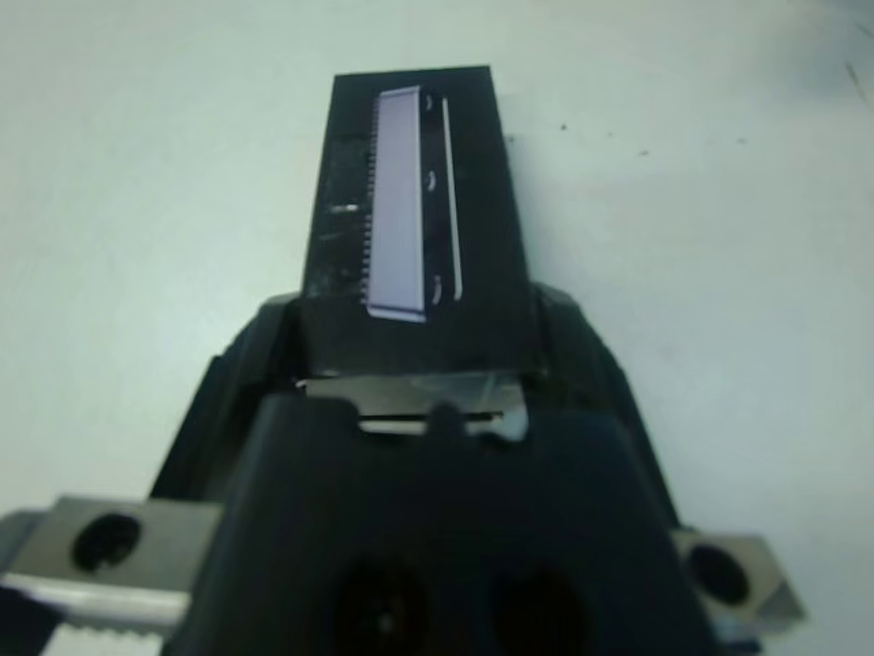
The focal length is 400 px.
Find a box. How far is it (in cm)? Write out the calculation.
Location: (417, 286)
Opposite edges: (311, 230), (518, 218)
Span in pixels = sqrt((518 - 311)^2 + (230 - 218)^2) = 207 px
Real span ≈ 5.5 cm
Depth = focal length * real span / span in pixels = 400 * 5.5 / 207 = 10.6 cm
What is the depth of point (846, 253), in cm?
14.4
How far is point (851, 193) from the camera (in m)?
0.150
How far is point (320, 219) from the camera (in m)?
0.109
